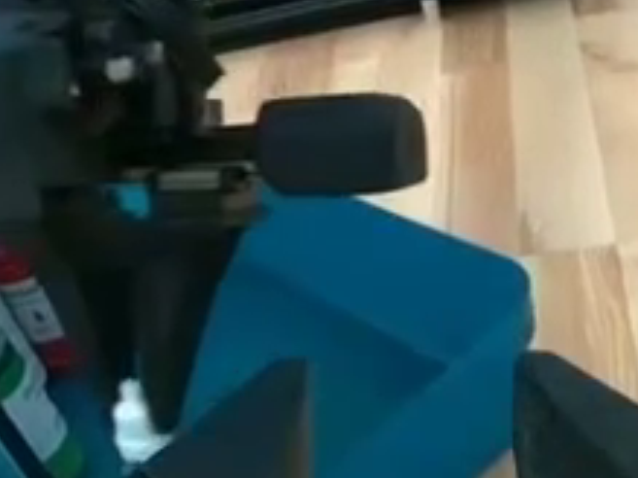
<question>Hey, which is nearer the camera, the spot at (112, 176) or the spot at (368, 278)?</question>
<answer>The spot at (112, 176).</answer>
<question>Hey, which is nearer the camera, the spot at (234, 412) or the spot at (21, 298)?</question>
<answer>The spot at (234, 412).</answer>
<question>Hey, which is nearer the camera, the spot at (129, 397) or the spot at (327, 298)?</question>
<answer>The spot at (129, 397).</answer>
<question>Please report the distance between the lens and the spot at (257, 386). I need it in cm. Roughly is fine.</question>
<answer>Around 10 centimetres.</answer>
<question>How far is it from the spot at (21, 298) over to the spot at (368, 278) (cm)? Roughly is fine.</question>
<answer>Around 16 centimetres.</answer>
